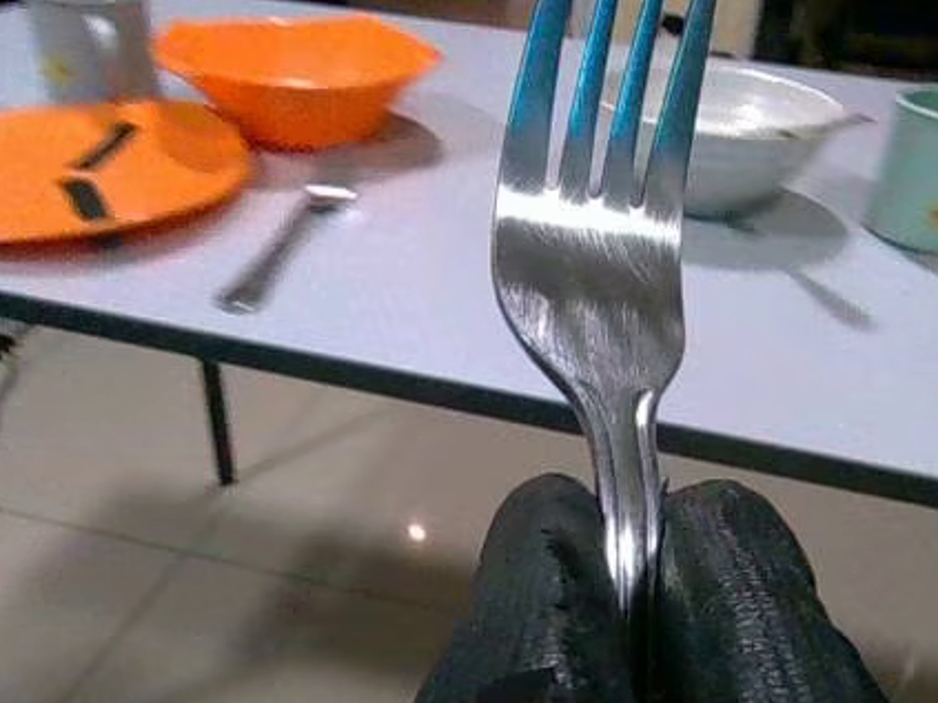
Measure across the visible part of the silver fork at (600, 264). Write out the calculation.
Actual size ~ 2.5 cm
Endpoints: (493, 254), (680, 273)
Apparent size = sqrt((680 - 493)**2 + (273 - 254)**2) = 188 px
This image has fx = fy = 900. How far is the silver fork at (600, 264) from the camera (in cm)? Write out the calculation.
Depth = focal length * actual size / apparent size = 900 * 2.5 / 188 = 12.0 cm
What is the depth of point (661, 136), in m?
0.118
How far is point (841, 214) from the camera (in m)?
0.562
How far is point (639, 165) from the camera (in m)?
0.120
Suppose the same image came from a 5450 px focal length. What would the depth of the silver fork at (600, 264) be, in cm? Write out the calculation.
Depth = focal length * actual size / apparent size = 5450 * 2.5 / 188 = 72.5 cm
